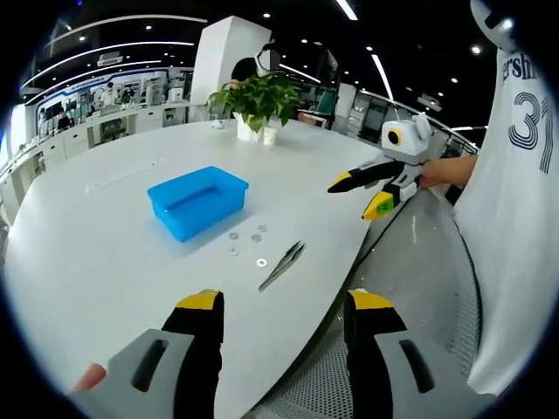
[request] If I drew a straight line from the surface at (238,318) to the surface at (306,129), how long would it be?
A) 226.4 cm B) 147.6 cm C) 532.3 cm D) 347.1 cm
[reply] B
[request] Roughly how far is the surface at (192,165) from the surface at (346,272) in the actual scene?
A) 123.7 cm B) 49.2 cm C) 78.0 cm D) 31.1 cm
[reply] B
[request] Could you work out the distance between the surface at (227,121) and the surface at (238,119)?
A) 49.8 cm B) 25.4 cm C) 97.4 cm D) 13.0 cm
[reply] A
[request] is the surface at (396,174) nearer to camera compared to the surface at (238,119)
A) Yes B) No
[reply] A
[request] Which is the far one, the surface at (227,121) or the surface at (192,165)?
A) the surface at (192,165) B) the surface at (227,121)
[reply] B
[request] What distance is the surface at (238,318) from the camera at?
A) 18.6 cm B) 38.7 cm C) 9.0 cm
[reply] A
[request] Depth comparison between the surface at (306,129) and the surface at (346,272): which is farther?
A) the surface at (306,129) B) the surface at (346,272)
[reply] A
